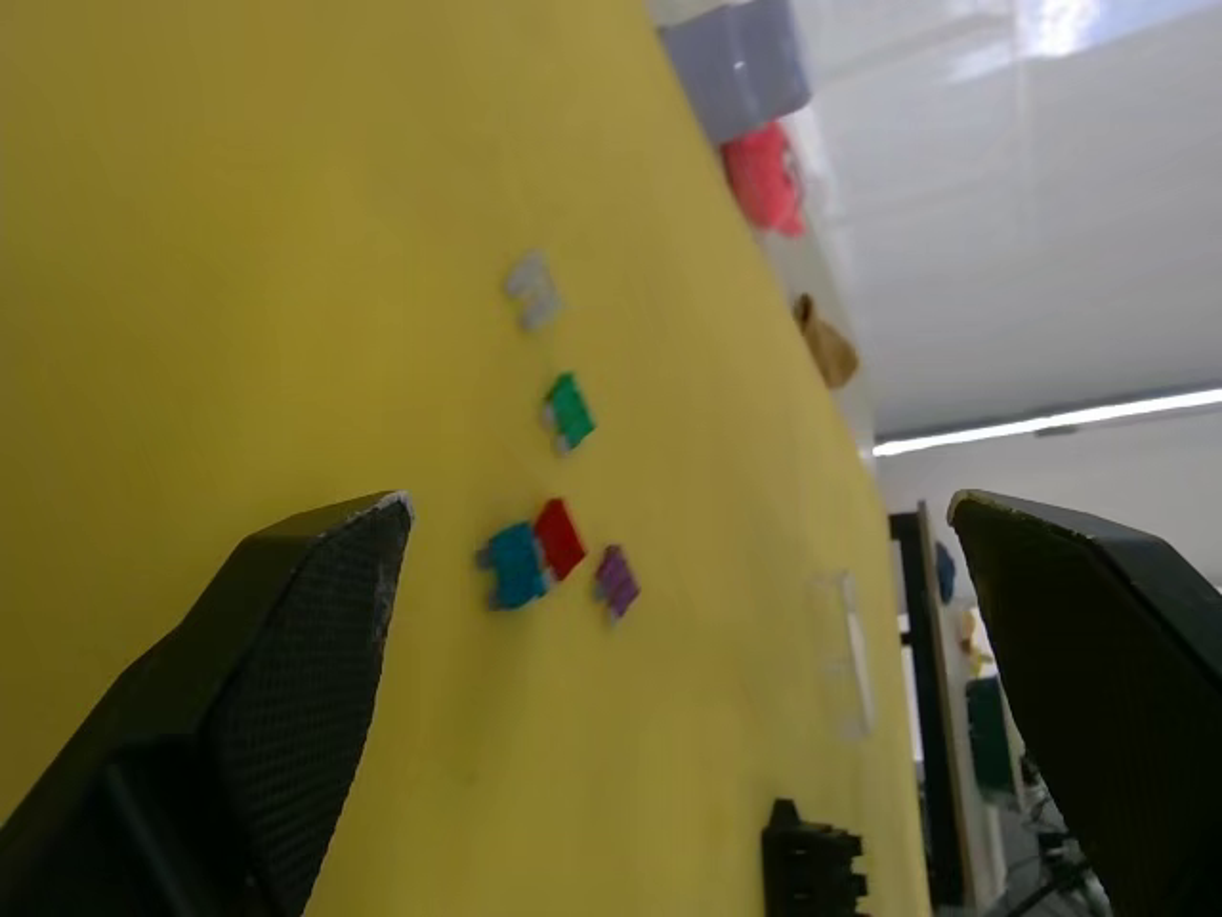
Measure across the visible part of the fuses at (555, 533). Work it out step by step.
Real span ≈ 1.8 cm
Edges: (544, 508), (571, 569)
Apparent span = sqrt((571 - 544)^2 + (569 - 508)^2) = 67 px
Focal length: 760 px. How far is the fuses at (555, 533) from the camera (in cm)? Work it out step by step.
Distance from the camera = focal length * real span / apparent span = 760 * 1.8 / 67 = 20.4 cm
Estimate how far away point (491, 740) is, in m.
0.160
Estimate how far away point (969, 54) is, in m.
0.857
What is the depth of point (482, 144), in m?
0.205
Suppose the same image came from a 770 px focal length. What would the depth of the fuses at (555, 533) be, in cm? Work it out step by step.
Distance from the camera = focal length * real span / apparent span = 770 * 1.8 / 67 = 20.7 cm
